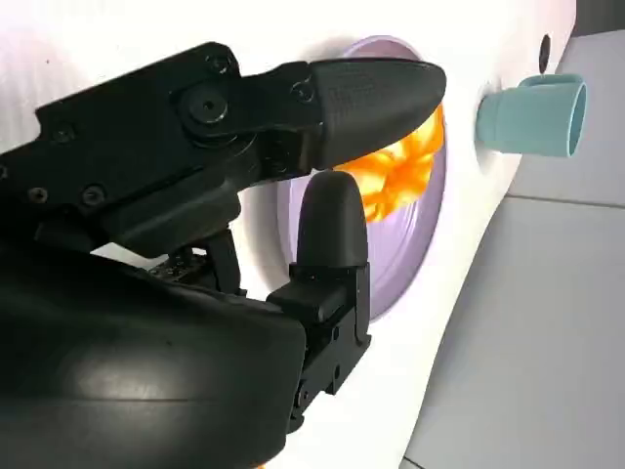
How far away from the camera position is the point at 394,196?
28.5 centimetres

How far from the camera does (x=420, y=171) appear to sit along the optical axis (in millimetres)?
295
